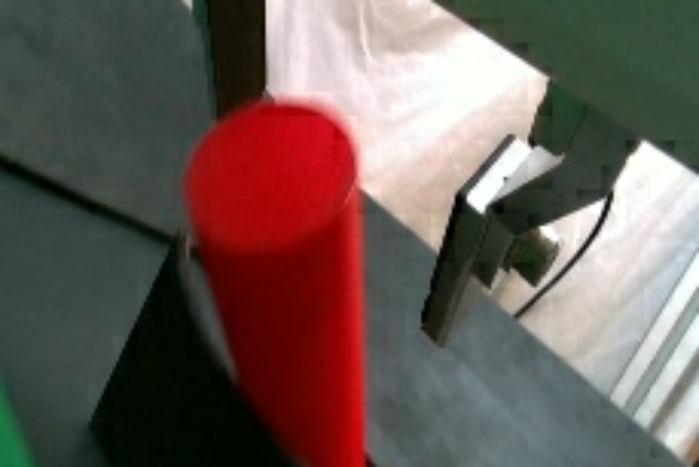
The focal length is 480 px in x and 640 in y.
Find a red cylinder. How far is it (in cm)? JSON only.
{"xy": [273, 190], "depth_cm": 12.7}
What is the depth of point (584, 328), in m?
0.517
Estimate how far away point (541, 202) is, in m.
0.097
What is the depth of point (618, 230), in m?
0.516
